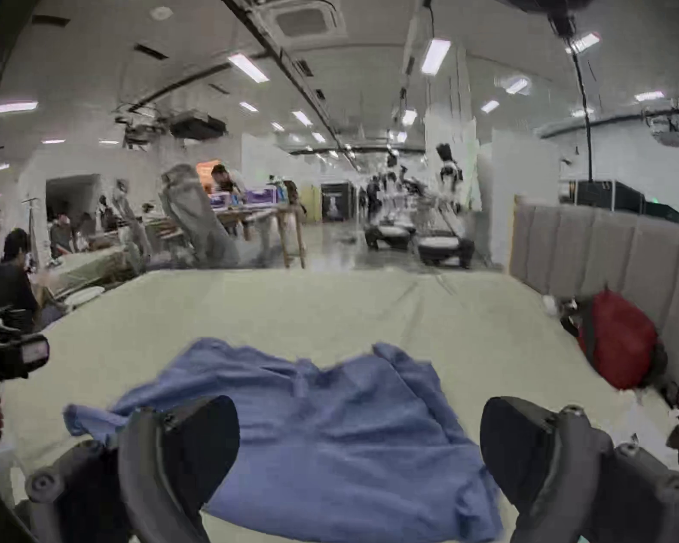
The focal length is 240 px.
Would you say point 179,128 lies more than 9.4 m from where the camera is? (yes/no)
no
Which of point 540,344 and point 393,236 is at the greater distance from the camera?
point 393,236
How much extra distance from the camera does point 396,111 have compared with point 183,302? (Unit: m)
5.672
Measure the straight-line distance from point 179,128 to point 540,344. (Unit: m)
7.929
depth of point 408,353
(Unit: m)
0.483
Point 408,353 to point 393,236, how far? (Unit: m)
3.374
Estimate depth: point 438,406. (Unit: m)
0.314
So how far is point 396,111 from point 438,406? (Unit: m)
8.183
